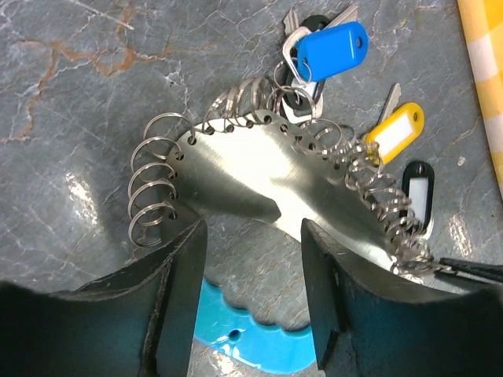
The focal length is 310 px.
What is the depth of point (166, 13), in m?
0.130
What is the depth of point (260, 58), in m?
0.147
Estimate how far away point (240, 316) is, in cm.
16.6
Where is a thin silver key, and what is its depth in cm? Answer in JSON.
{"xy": [394, 97], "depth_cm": 17.9}
